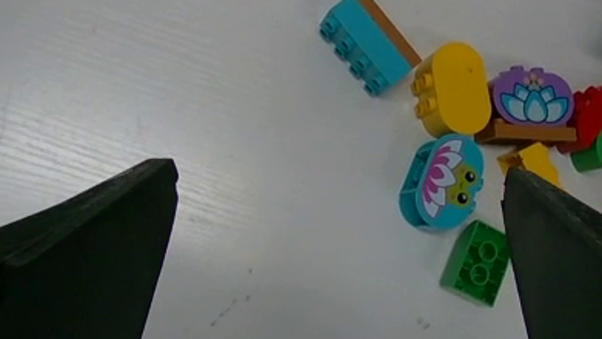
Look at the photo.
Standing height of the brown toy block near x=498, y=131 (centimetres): 3.2
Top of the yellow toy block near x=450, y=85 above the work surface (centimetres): 3.2
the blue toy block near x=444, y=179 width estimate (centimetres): 4.6
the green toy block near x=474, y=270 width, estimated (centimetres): 3.8
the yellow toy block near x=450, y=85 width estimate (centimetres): 4.8
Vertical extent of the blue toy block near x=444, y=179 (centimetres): 3.2
